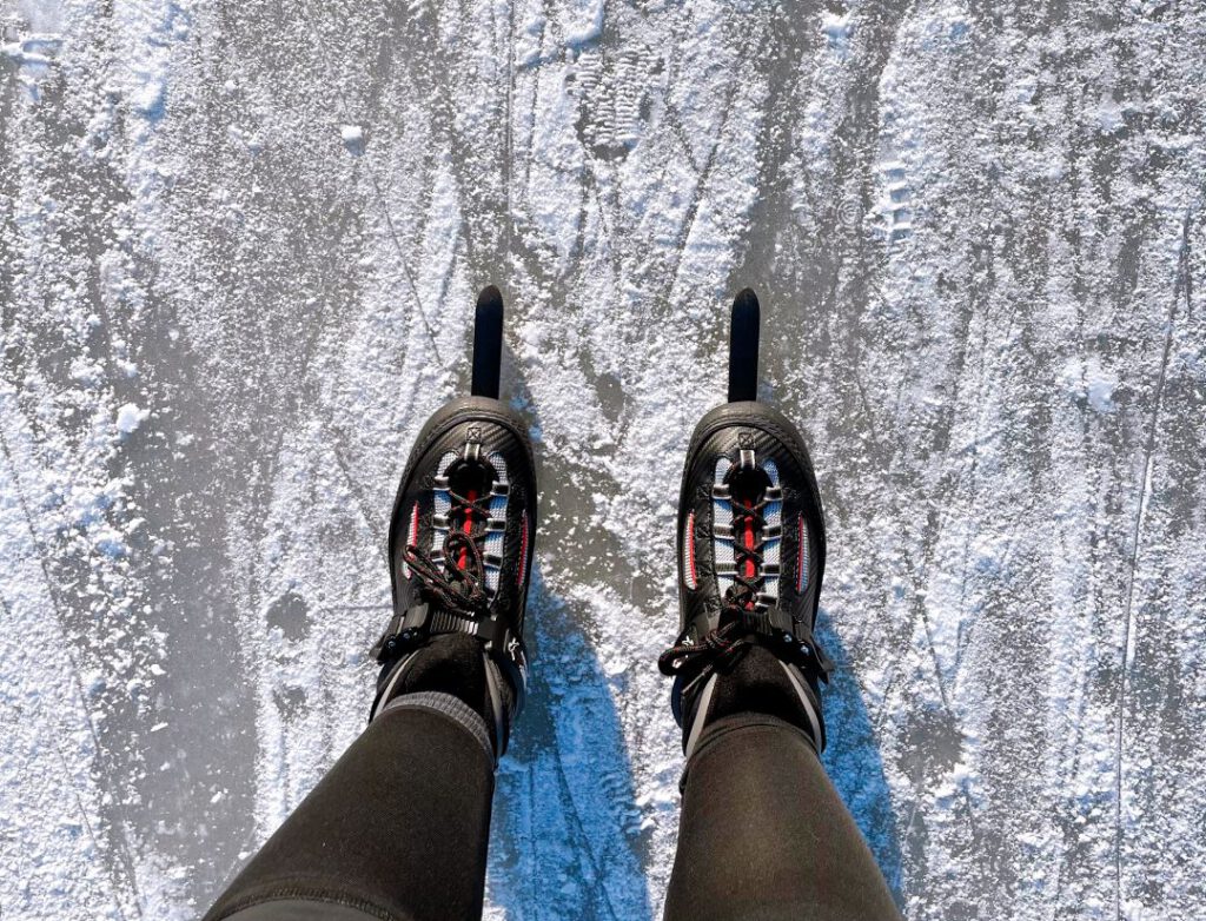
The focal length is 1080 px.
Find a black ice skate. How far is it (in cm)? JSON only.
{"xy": [462, 548], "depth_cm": 80.9}
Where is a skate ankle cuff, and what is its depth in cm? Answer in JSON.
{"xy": [455, 623], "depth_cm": 77.6}
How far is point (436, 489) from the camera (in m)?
0.816
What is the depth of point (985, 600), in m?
0.843
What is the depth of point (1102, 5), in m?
0.865
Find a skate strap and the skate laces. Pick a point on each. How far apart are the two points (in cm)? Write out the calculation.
Skate strap: at (748, 631), depth ~ 76.1 cm
Skate laces: at (733, 597), depth ~ 78.5 cm
Offset across the image ~ 2.3 cm
Depth offset = 78.5 - 76.1 = 2.4 cm
Distance = sqrt(offset across the image**2 + depth offset**2) = sqrt(2.3**2 + 2.4**2) = 3.3 cm
